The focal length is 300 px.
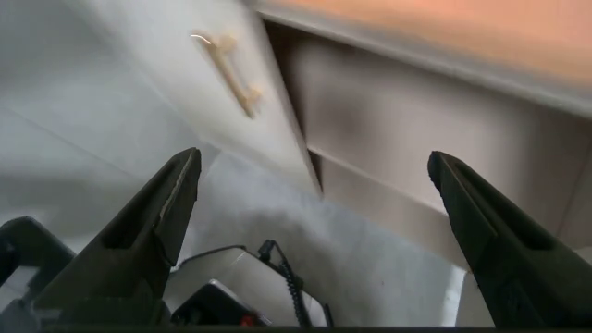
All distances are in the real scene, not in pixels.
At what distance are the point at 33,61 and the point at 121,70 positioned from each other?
14.4 centimetres

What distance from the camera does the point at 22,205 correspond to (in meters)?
0.601

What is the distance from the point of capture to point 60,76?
1.728ft

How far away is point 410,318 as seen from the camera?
75.8 centimetres

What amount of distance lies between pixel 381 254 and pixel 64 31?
2.755 ft

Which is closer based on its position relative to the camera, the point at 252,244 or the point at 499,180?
the point at 499,180

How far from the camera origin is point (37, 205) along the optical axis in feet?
2.048

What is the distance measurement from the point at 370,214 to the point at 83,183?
2.217ft

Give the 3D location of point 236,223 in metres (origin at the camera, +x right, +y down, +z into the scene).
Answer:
(-0.194, 0.188, 0.975)

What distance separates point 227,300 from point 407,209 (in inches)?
19.19

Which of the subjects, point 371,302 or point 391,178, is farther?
point 371,302

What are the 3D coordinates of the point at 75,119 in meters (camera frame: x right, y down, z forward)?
(-0.432, -0.089, 0.584)

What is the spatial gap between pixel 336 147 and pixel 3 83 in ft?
1.808

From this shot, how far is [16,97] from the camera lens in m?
0.493

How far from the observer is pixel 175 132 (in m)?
0.824

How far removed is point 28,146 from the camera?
55.2cm

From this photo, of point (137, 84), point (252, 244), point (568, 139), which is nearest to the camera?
point (568, 139)

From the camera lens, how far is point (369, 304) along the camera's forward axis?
79.6 centimetres

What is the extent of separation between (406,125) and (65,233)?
2.620 feet

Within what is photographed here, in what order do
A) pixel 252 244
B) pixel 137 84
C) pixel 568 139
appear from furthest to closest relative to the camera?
1. pixel 252 244
2. pixel 137 84
3. pixel 568 139

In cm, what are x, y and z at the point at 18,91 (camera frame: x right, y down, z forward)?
(-45.8, -12.2, 49.1)

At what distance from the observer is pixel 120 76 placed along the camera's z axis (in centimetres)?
61.2
